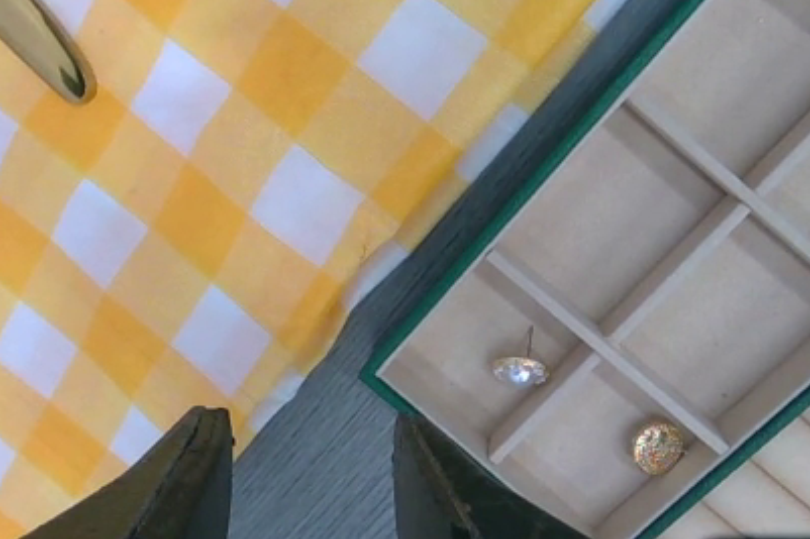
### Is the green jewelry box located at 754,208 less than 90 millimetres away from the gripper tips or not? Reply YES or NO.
NO

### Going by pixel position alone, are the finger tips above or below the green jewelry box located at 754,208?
Below.

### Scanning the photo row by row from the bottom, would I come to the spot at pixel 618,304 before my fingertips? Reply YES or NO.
NO.

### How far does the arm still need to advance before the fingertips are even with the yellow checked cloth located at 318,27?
Approximately 11.7 centimetres.

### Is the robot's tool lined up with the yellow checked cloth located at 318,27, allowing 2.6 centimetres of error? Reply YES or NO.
YES

